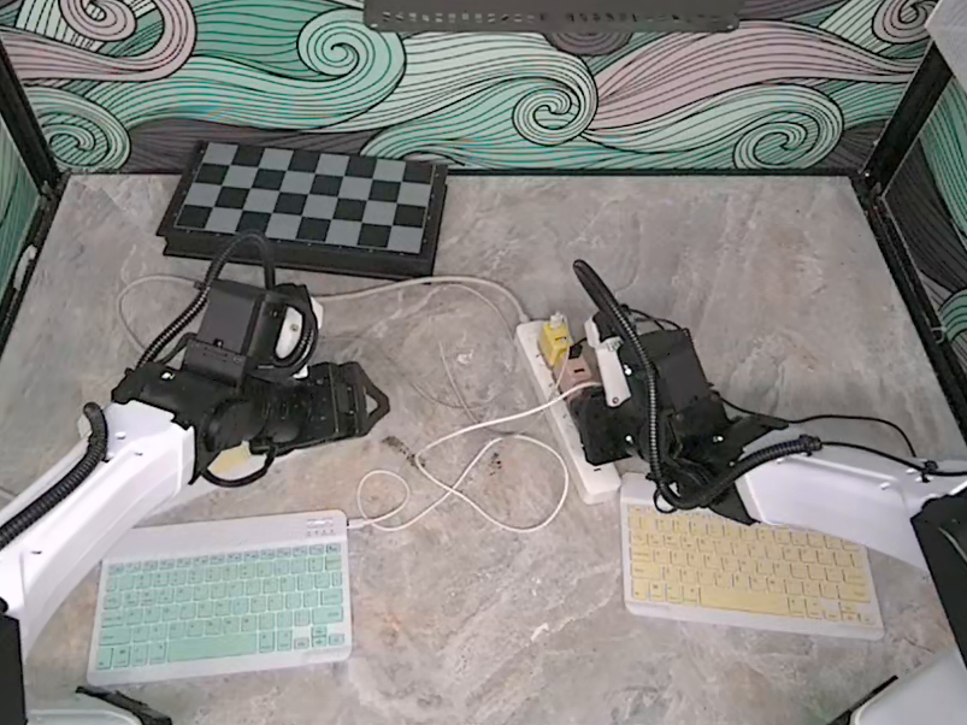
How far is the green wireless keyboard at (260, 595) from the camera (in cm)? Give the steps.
Edges: (168, 602), (352, 588)
Actual span ≈ 18.0 cm
Span in pixels = √((352 - 168)² + (602 - 588)²) = 185 px
Focal length ≈ 880 px
Depth = focal length × actual span / span in pixels = 880 × 18.0 / 185 = 85.6 cm
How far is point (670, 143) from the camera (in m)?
1.245
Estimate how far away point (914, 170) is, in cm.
120.2
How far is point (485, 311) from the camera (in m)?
1.086
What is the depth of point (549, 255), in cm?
115.7
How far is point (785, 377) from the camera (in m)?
1.031
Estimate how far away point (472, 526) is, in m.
0.913
